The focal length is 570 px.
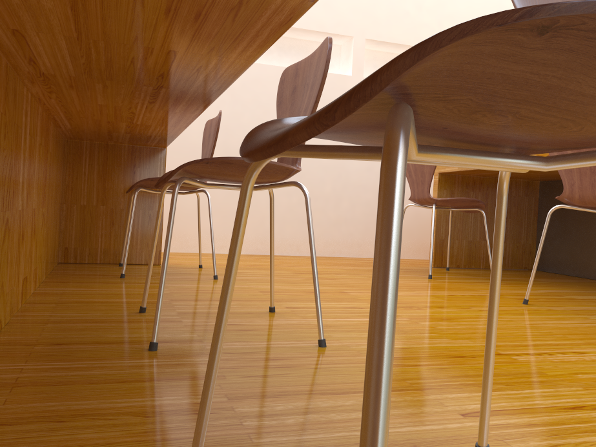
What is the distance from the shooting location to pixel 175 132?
212 centimetres

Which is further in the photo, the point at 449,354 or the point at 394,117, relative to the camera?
the point at 449,354

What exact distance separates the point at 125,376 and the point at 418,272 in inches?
88.9

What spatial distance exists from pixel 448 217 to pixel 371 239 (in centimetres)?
64

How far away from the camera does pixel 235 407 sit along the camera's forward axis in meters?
0.84

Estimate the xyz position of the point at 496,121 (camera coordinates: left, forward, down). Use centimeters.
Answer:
(-13, 36, -6)

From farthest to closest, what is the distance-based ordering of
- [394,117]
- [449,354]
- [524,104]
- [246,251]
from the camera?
1. [246,251]
2. [449,354]
3. [524,104]
4. [394,117]

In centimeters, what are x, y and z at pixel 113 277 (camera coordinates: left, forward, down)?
(71, 219, 21)

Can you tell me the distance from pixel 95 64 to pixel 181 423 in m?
0.72

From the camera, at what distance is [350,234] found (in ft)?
12.6

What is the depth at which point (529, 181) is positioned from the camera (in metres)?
3.57

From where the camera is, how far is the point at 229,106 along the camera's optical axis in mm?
3554

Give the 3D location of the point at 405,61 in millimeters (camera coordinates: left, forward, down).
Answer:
(-50, 265, -75)

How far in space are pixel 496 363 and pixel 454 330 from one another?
326 millimetres

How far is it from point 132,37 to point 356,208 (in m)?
3.00

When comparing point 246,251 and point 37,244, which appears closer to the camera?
point 37,244

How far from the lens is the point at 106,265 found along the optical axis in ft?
8.43

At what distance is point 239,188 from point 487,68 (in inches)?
43.5

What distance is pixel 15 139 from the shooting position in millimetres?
1293

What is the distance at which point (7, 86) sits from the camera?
3.81 feet

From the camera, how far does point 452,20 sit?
4.02 metres

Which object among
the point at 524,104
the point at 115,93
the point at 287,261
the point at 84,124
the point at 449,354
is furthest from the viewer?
the point at 287,261

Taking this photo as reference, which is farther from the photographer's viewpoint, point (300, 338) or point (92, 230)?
point (92, 230)
